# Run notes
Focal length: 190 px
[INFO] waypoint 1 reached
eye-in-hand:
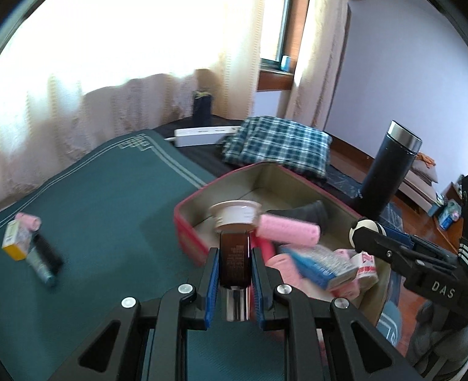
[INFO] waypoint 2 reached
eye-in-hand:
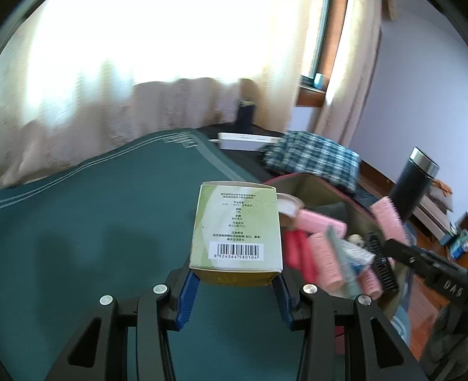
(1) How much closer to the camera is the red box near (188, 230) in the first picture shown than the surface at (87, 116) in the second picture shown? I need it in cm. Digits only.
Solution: 11.4
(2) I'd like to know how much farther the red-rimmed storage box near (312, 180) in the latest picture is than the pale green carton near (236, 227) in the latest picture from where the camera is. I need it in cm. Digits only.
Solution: 22.4
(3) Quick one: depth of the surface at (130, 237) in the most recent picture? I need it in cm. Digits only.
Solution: 23.0
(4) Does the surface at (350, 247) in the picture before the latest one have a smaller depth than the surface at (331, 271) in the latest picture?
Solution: no
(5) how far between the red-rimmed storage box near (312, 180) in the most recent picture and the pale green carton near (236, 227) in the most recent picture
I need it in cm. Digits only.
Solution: 26.6
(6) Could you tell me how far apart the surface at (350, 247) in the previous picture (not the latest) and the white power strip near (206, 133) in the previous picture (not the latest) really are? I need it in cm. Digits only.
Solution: 38.2
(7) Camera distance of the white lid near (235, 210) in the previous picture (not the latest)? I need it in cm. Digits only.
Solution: 21.3
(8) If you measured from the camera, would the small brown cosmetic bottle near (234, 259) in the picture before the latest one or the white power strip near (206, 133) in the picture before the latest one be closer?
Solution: small brown cosmetic bottle
